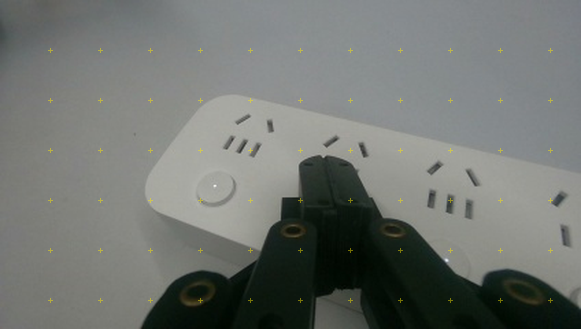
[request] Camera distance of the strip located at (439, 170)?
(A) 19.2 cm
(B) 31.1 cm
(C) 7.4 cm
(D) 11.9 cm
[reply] D
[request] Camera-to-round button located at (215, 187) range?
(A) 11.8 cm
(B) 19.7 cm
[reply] A
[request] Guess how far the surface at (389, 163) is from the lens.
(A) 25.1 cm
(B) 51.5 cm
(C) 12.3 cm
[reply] C
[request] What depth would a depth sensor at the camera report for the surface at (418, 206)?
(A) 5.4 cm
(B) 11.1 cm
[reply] B
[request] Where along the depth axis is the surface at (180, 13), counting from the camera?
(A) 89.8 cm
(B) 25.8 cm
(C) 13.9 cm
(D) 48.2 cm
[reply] B
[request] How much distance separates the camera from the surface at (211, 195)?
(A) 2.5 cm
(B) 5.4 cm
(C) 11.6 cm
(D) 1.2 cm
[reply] C
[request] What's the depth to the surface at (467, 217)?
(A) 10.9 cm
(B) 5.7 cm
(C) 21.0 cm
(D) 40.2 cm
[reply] A
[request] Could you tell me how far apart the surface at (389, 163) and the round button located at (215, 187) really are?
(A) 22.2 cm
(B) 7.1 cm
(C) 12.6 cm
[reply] B
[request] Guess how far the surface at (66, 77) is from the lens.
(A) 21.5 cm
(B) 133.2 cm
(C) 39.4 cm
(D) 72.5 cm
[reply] A
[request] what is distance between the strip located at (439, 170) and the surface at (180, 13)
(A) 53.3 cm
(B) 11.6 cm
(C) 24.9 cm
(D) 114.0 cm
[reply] C
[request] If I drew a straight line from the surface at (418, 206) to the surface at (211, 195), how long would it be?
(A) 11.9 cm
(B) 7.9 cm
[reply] B
